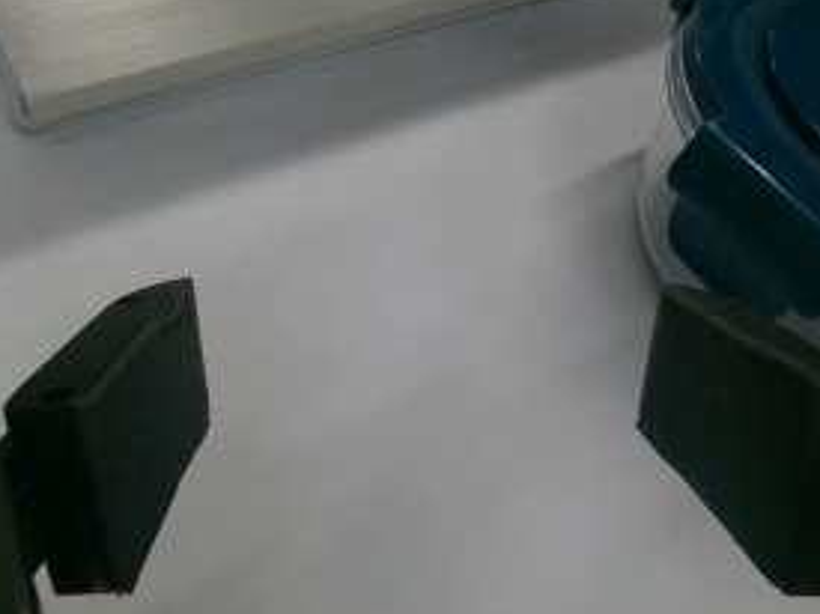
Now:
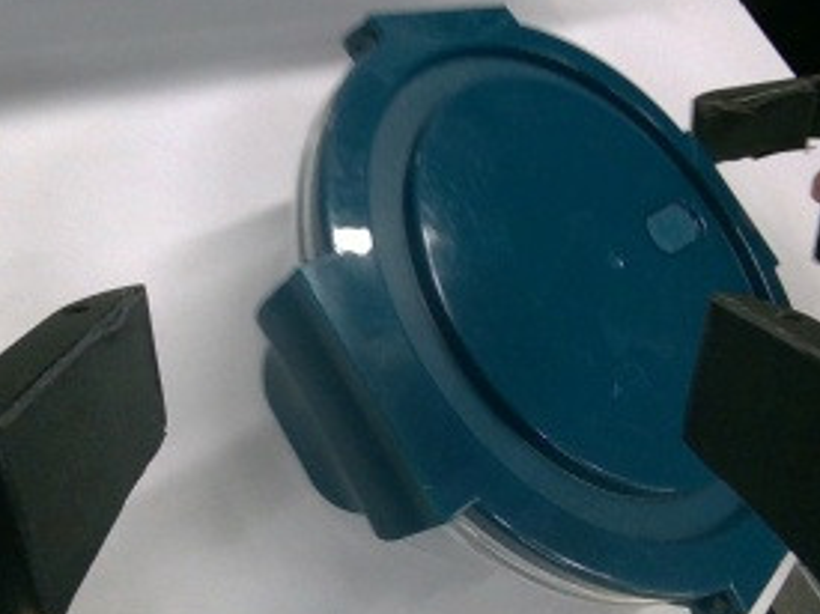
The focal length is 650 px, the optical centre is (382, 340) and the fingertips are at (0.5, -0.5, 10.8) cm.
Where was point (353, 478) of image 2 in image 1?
[777, 278]
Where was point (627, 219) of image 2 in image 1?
out of view
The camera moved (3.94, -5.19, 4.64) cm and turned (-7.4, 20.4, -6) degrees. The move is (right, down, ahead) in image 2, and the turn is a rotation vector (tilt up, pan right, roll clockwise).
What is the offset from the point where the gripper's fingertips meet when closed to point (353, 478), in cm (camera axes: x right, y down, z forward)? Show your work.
In image 1: (777, 278)
Lens distortion: small
With the camera's turn undone = (777, 278) rotated by (7.4, -20.4, 6) degrees = (518, 231)
Disparity in y = 231 − 478 = -247 px
Pixels from centre = 231 − 340 = -109 px
Depth = (focal length × move down − pixels from centre × move ahead) / disparity = (650 × (-5.19) − (-109) × 4.64) / (-247) = (-3373.5 − (-505.76)) / (-247) = -2867.74 / (-247) = 11.6 cm
Right of the camera = (x − centre x) × depth / focal length = (353 − 382) × 11.6 / 650 = -0.5 cm
Down from the camera = (y − centre y) × depth / focal length = (478 − 340) × 11.6 / 650 = 2.5 cm
From the fingertips = (right, down, depth) − fingertips = (-0.5, 2.5, 11.6) − (0.5, -0.5, 10.8) = (-1.0, 3.0, 0.8) cm
Between the fingers? no
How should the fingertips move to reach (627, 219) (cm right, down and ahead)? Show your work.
In image 1: out of view, so can't triangulate
Estimated depth ≈ 16.0 cm
Right of the camera = (x − centre x) × depth / focal length = (627 − 382) × 16.0 / 650 = 6.0 cm
Down from the camera = (y − centre y) × depth / focal length = (219 − 340) × 16.0 / 650 = -3.0 cm
From the fingertips = (right, down, depth) − fingertips = (6.0, -3.0, 16.0) − (0.5, -0.5, 10.8) = (5.5, -2.5, 5.2) cm
Between the fingers? no
